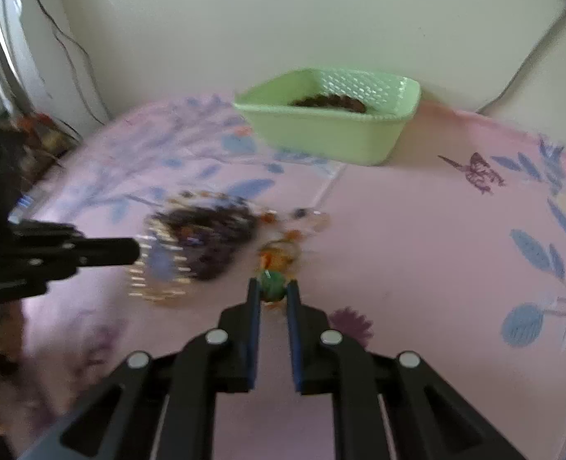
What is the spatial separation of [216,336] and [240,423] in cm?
6.2

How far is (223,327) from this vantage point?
87mm

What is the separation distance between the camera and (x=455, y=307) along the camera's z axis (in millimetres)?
115

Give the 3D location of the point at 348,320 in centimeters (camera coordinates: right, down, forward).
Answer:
(3.5, 4.8, 12.6)

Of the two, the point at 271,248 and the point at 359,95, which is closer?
the point at 271,248

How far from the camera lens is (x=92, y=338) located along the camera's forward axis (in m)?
0.136

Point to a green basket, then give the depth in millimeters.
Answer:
(330, 133), 198 millimeters

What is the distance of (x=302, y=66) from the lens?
12.50 inches

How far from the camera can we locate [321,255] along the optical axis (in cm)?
15.7

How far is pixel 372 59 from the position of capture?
0.862ft

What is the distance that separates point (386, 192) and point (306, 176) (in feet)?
0.224

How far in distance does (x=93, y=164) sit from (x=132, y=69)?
0.280m

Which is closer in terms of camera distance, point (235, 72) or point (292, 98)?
point (292, 98)

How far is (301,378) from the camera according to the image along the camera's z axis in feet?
0.225

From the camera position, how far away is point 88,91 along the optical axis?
51.8cm

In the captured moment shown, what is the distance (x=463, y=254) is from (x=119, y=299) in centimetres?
24.5

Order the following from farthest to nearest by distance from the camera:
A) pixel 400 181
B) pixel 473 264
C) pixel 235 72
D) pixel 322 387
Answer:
pixel 235 72 > pixel 400 181 > pixel 473 264 > pixel 322 387

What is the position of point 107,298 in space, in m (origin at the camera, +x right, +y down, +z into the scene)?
(-0.137, 0.054, 0.159)
